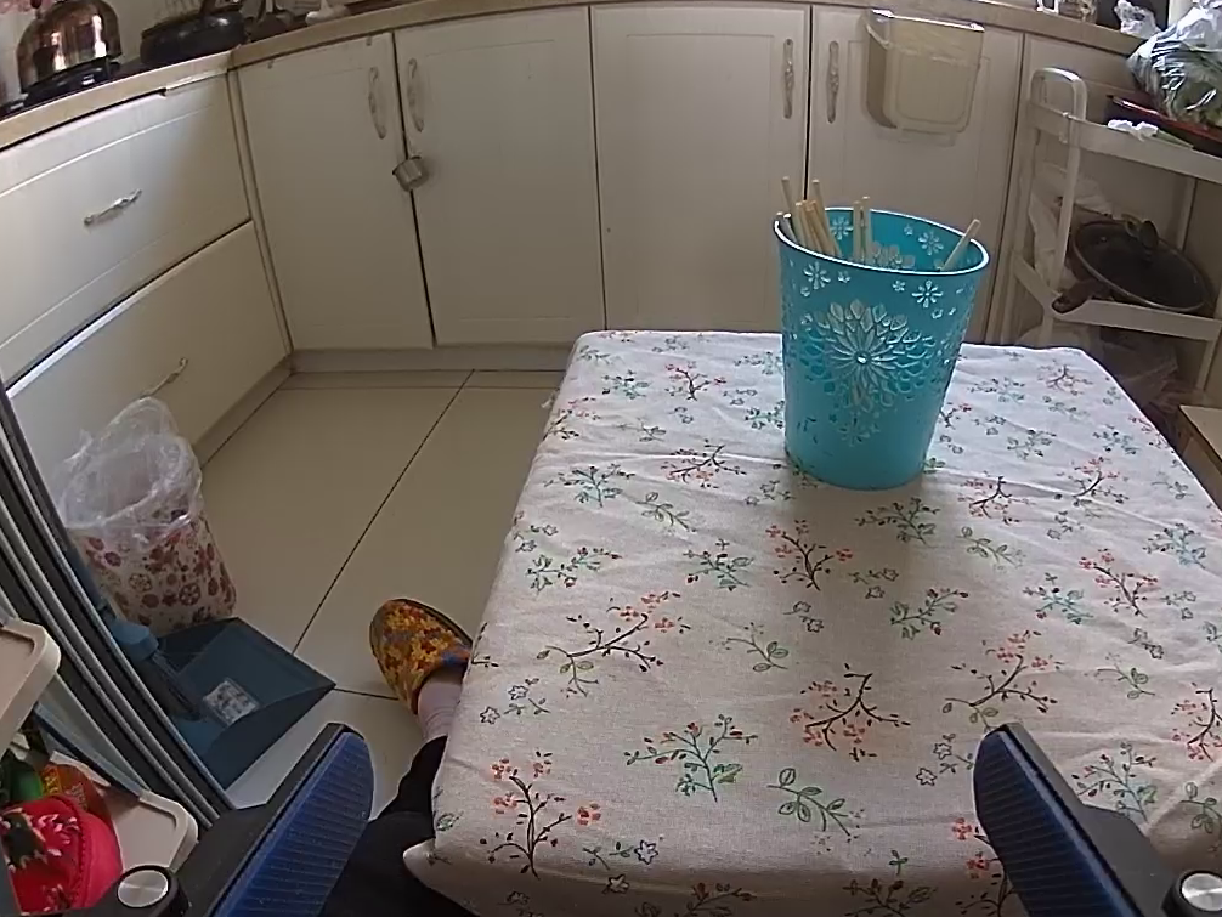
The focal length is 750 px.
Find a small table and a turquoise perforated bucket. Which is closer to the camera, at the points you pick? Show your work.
Small table: pixel (858, 705), depth ≈ 34.7 cm
Turquoise perforated bucket: pixel (876, 346), depth ≈ 41.6 cm
Compare the depths: 34.7 < 41.6
Closer: small table
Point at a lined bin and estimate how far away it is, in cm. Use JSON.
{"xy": [147, 522], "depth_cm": 79.4}
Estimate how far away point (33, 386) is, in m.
0.795
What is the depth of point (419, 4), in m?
1.044
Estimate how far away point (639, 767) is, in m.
0.319
